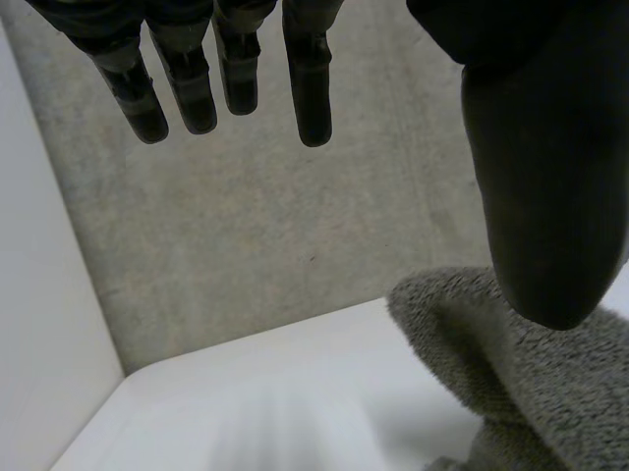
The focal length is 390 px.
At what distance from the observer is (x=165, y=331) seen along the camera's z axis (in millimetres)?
651

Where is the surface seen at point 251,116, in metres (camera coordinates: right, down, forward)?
(-0.105, -0.199, 0.626)

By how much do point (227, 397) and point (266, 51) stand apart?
20.35 inches

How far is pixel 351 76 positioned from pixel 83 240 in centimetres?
51.4

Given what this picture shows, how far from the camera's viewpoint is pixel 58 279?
538 mm

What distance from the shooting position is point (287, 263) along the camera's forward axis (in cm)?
65.9

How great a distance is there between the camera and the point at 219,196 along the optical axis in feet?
2.083

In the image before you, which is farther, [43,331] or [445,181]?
[445,181]

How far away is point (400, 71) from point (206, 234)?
1.386ft

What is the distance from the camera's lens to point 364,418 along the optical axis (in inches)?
13.70

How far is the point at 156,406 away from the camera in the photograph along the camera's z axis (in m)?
0.480

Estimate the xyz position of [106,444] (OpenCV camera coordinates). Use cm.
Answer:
(-22.9, 22.7, 42.0)

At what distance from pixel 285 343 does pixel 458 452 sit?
13.35 inches

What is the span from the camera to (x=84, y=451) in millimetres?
418

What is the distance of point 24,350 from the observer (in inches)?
17.34

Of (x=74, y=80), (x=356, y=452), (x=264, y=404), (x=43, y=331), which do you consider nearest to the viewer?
(x=356, y=452)

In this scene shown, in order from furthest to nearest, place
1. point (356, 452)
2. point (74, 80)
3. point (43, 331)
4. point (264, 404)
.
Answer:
point (74, 80)
point (43, 331)
point (264, 404)
point (356, 452)

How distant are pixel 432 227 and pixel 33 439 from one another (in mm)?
624

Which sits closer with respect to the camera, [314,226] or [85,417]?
[85,417]

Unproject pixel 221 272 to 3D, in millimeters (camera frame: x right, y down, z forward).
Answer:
(-158, 57, 650)

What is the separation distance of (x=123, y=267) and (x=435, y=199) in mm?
541

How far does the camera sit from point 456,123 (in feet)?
2.169

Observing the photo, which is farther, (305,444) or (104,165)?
(104,165)
